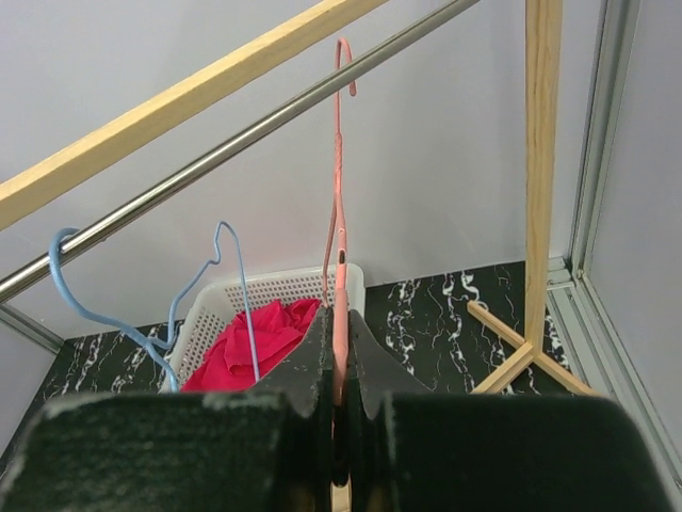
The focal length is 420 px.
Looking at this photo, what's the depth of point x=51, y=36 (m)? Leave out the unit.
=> 0.506
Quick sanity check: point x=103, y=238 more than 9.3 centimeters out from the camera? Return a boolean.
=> True
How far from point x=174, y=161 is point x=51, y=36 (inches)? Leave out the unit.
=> 8.1
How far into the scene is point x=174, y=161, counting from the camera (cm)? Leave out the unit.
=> 64.5
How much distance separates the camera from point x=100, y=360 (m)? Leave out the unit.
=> 0.954
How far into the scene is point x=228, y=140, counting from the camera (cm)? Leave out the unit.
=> 22.2
